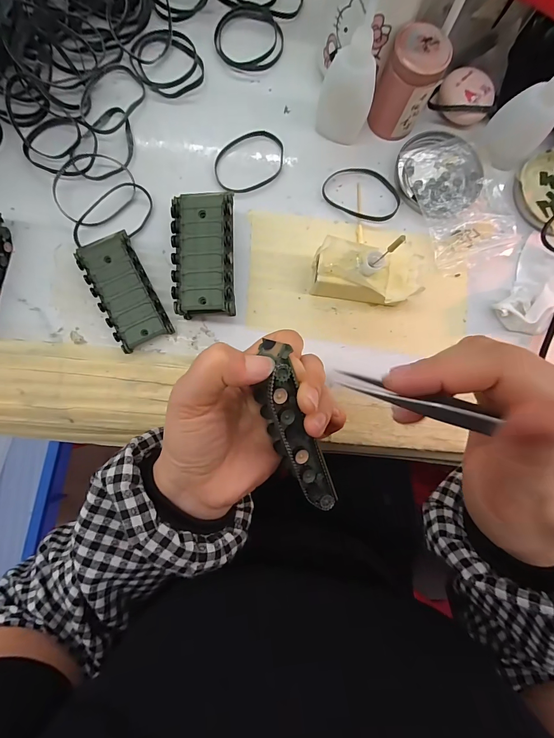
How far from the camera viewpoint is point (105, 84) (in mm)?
302

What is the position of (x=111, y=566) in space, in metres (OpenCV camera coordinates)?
(-0.101, 0.120, 0.204)

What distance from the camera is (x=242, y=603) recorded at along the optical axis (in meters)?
0.394

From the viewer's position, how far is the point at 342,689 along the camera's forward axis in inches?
14.05

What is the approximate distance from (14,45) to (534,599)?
0.527 metres

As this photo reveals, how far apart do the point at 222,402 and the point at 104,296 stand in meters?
0.158

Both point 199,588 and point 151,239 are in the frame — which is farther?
point 199,588

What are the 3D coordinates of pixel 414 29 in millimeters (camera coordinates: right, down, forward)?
(105, -258, 256)

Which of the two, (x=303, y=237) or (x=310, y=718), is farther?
(x=310, y=718)

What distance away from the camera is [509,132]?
287 millimetres

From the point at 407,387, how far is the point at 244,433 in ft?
0.347

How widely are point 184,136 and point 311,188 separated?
0.121 m

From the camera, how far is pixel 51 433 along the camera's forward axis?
0.878 ft

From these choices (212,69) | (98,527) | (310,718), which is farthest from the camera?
(310,718)

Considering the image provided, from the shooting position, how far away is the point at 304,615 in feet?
1.297

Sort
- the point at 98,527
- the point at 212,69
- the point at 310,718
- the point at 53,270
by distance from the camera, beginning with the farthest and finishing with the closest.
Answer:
1. the point at 310,718
2. the point at 212,69
3. the point at 53,270
4. the point at 98,527

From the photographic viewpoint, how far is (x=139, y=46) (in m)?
0.303

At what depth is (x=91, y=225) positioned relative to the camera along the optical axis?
0.933 ft

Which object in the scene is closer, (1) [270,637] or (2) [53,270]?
(2) [53,270]

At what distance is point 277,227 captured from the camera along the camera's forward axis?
29.9cm

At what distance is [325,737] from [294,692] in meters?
0.044

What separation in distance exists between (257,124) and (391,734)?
1.951 ft

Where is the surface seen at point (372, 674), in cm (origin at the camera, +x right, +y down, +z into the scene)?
(10.2, 32.5, 35.8)
